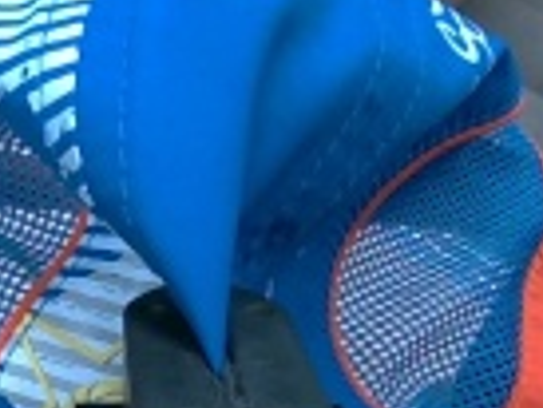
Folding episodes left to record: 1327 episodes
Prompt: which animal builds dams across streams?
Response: the beaver

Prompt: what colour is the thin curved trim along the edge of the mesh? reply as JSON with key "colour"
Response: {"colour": "red"}

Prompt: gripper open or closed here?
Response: looks closed

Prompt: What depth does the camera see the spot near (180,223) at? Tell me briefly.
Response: Somewhere near 0.096 m.

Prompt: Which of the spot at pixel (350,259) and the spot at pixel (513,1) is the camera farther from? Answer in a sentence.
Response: The spot at pixel (513,1), it's more distant.

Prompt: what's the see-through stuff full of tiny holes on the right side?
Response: It's mesh fabric.

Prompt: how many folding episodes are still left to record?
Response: There are 1327 episodes left to record.

